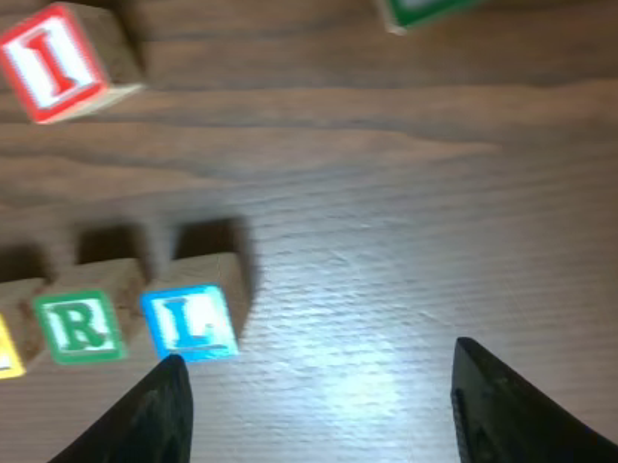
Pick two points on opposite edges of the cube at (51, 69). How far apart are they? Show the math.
Real size ≈ 4.2 cm
Edges: (13, 90), (122, 32)
Size in pixels = √((122 - 13)² + (90 - 32)²) = 123 px
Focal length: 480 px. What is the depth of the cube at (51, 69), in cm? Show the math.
Depth = focal length · real size / size in pixels = 480 · 4.2 / 123 = 16.4 cm
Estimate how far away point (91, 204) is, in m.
0.199
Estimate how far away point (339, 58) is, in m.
0.173
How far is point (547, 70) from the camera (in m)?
0.167
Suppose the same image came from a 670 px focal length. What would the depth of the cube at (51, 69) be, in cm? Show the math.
Depth = focal length · real size / size in pixels = 670 · 4.2 / 123 = 22.9 cm
